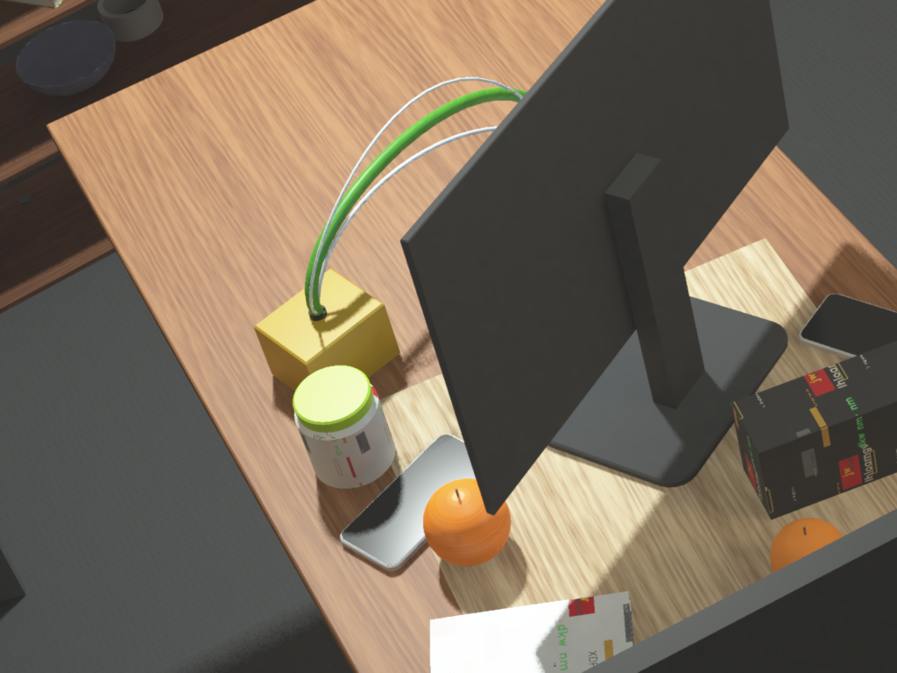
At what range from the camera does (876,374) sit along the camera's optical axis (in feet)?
7.016

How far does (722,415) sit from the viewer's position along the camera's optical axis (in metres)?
2.256

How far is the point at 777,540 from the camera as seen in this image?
2083 millimetres

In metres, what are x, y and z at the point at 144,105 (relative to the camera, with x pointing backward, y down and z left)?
(-2.801, -0.267, 0.352)

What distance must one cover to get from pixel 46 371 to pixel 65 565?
40.3 centimetres

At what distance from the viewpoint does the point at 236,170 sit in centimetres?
268.2

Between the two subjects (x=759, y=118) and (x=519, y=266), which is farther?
(x=759, y=118)

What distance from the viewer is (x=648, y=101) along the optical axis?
212.3 centimetres

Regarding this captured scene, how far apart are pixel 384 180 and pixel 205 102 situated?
476 millimetres

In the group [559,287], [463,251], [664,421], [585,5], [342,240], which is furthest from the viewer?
[585,5]

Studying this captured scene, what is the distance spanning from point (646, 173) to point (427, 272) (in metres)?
0.291

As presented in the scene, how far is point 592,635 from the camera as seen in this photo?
2.107m

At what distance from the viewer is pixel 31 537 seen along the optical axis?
11.303 feet

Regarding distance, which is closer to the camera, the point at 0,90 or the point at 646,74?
the point at 646,74

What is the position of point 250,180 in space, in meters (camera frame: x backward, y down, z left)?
(-2.665, -0.172, 0.218)

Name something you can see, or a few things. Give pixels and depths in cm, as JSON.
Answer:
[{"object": "phone", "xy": [406, 505], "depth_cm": 226.6}]

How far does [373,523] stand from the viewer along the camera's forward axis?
2259 mm

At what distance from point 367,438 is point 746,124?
465 millimetres
